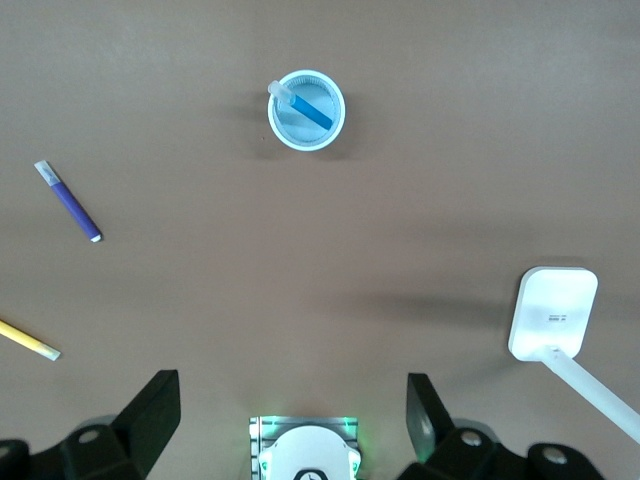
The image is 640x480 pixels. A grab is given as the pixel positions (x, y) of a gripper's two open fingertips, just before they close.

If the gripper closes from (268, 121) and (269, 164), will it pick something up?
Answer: No

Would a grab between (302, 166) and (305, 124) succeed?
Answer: Yes

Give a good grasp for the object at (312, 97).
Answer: [[298, 64], [303, 120]]

